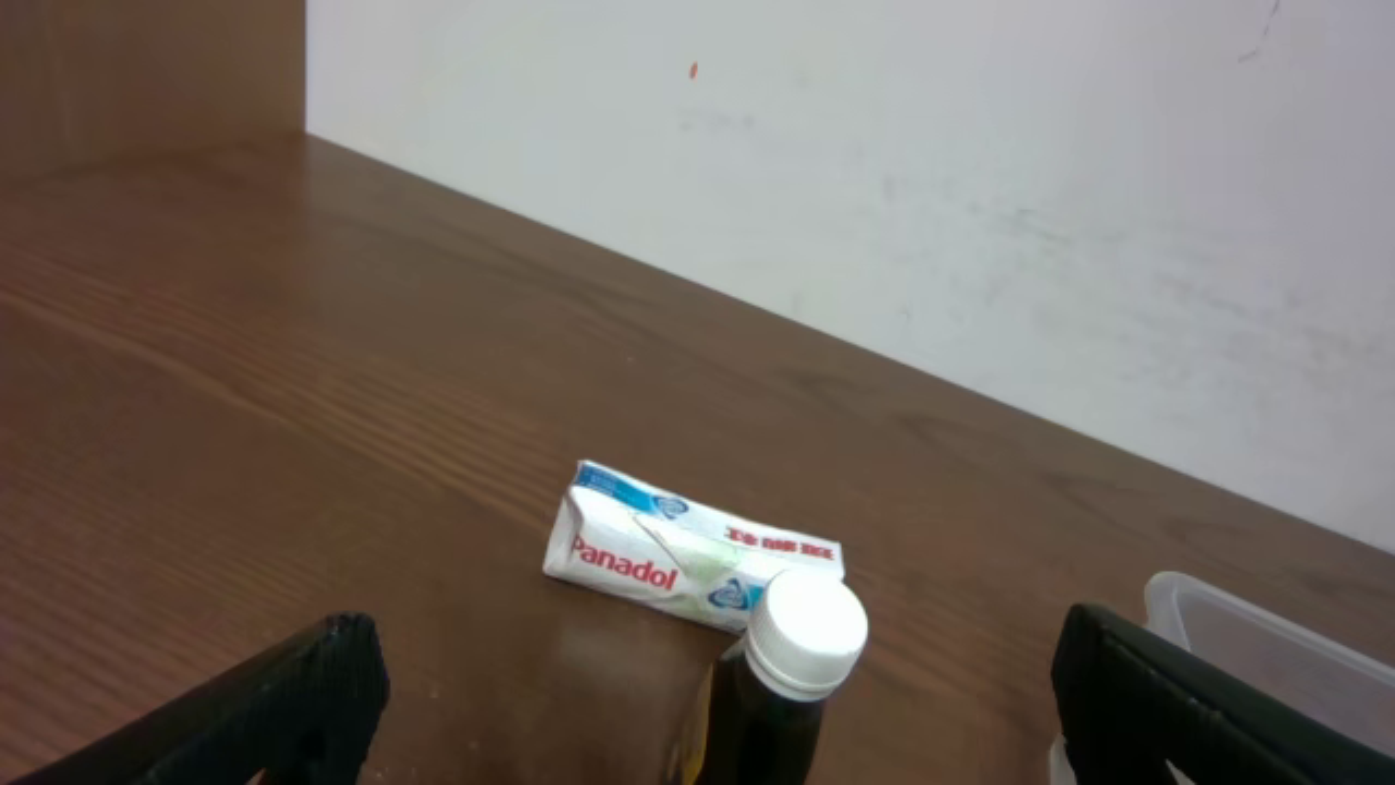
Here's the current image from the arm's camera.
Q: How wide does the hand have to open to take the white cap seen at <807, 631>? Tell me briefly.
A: Probably around 2.9 cm.
